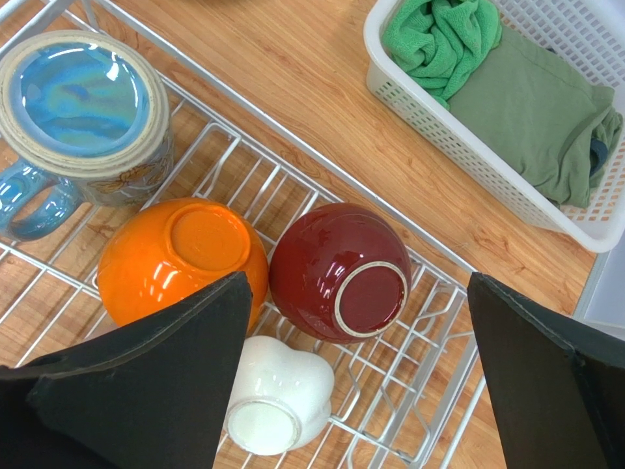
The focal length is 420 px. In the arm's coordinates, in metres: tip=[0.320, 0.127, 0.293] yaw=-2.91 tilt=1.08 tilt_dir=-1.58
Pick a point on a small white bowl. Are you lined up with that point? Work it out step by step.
Small white bowl: at (284, 380)
Where the gripper would land if it went straight down: (264, 288)
Error right in the image: about 0.013 m
Error up in the image: about -0.065 m
Image right, in the arm's axes = (cos(yaw), sin(yaw)) = (cos(-2.91), sin(-2.91)) = (-0.973, -0.230)
Image up, in the arm's axes = (-sin(yaw), cos(yaw)) = (0.230, -0.973)
Move = error right * image right + error up * image up = 0.013 * (-0.973, -0.230) + (-0.065) * (0.230, -0.973) = (-0.028, 0.060) m
New position = tip + move = (0.320, 0.127) + (-0.028, 0.060) = (0.292, 0.187) m
Distance to move = sqrt((-0.028)^2 + 0.060^2) = 0.066 m
Lined up (within 0.02 m)? 0.066 >= 0.02, so no
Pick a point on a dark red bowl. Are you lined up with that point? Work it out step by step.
Dark red bowl: at (339, 268)
Where the gripper would land if it went straight down: (264, 288)
Error right in the image: about 0.043 m
Error up in the image: about 0.014 m
Image right, in the arm's axes = (cos(yaw), sin(yaw)) = (cos(-2.91), sin(-2.91)) = (-0.973, -0.230)
Image up, in the arm's axes = (-sin(yaw), cos(yaw)) = (0.230, -0.973)
Move = error right * image right + error up * image up = 0.043 * (-0.973, -0.230) + 0.014 * (0.230, -0.973) = (-0.039, -0.024) m
New position = tip + move = (0.320, 0.127) + (-0.039, -0.024) = (0.281, 0.103) m
Distance to move = sqrt((-0.039)^2 + (-0.024)^2) = 0.046 m
Lined up (within 0.02 m)? 0.046 >= 0.02, so no
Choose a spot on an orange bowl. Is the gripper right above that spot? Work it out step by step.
Orange bowl: at (186, 241)
Where the gripper would land if it went straight down: (264, 288)
Error right in the image: about -0.057 m
Error up in the image: about 0.029 m
Image right, in the arm's axes = (cos(yaw), sin(yaw)) = (cos(-2.91), sin(-2.91)) = (-0.973, -0.230)
Image up, in the arm's axes = (-sin(yaw), cos(yaw)) = (0.230, -0.973)
Move = error right * image right + error up * image up = -0.057 * (-0.973, -0.230) + 0.029 * (0.230, -0.973) = (0.062, -0.015) m
New position = tip + move = (0.320, 0.127) + (0.062, -0.015) = (0.382, 0.112) m
Distance to move = sqrt(0.062^2 + (-0.015)^2) = 0.064 m
Lined up (within 0.02 m)? 0.064 >= 0.02, so no
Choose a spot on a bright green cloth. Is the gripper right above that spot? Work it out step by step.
Bright green cloth: at (441, 36)
Where the gripper would land if it went straight down: (264, 288)
Error right in the image: about 0.167 m
Error up in the image: about 0.251 m
Image right, in the arm's axes = (cos(yaw), sin(yaw)) = (cos(-2.91), sin(-2.91)) = (-0.973, -0.230)
Image up, in the arm's axes = (-sin(yaw), cos(yaw)) = (0.230, -0.973)
Move = error right * image right + error up * image up = 0.167 * (-0.973, -0.230) + 0.251 * (0.230, -0.973) = (-0.105, -0.283) m
New position = tip + move = (0.320, 0.127) + (-0.105, -0.283) = (0.215, -0.156) m
Distance to move = sqrt((-0.105)^2 + (-0.283)^2) = 0.302 m
Lined up (within 0.02 m)? 0.302 >= 0.02, so no
